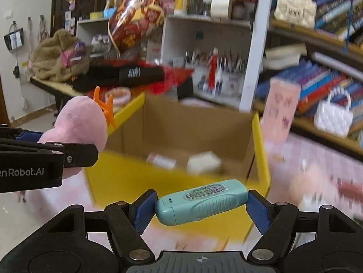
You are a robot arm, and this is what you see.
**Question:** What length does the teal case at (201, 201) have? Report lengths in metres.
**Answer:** 0.061 m

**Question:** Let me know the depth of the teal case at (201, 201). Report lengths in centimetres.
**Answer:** 12.7 cm

